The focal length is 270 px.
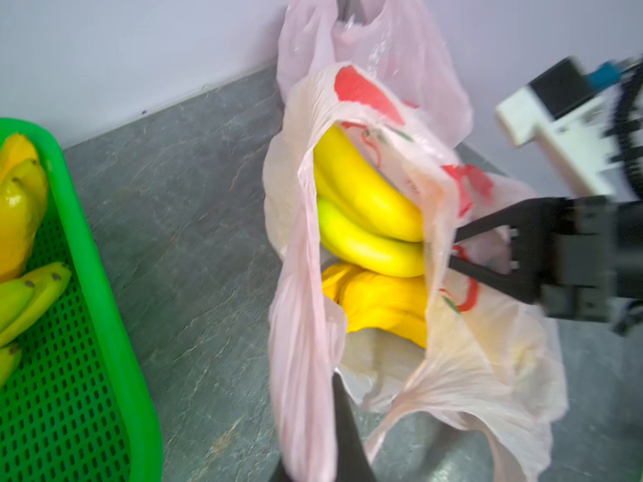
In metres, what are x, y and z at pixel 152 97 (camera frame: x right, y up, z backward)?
(-0.273, 0.216, -0.426)

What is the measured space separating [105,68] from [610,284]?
557 mm

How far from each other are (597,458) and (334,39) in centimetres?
57.2

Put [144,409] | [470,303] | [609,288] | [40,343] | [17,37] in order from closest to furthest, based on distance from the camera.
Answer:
[609,288] → [144,409] → [470,303] → [40,343] → [17,37]

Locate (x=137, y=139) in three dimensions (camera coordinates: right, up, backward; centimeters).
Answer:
(-26.9, 13.8, -38.5)

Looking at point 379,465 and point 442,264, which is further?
point 379,465

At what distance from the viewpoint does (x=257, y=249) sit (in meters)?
0.33

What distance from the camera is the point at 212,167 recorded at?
1.246 ft

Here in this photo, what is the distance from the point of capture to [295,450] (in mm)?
65

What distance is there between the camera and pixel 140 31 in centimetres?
36.4

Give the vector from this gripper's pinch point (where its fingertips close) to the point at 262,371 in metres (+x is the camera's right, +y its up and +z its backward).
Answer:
(-0.057, -0.074, -0.176)

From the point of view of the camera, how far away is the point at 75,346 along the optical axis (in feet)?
0.83

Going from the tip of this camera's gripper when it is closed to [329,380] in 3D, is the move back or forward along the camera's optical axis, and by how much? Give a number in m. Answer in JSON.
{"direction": "back", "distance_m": 0.019}

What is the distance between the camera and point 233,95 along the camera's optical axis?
1.496 feet

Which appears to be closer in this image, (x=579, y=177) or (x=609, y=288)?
(x=609, y=288)

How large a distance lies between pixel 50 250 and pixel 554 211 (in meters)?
0.43

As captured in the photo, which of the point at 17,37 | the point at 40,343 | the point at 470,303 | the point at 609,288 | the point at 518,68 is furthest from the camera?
the point at 518,68

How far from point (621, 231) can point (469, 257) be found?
0.252 feet

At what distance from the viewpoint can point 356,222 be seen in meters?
0.21

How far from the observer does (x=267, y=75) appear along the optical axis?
0.49 metres

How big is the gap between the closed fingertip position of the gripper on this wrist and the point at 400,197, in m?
0.14

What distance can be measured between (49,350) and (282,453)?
1.021ft

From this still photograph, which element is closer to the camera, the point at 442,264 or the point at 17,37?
the point at 442,264

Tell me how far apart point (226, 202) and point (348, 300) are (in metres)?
0.22

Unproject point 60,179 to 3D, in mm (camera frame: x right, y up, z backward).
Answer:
(-228, 50, -229)

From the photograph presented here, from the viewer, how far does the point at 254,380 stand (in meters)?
0.27

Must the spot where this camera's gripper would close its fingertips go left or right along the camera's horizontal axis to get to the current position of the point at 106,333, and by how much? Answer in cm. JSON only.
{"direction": "left", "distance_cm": 14.4}
